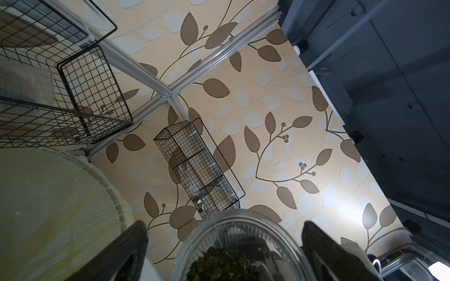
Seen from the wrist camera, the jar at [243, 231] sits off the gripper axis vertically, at 0.004 metres down.
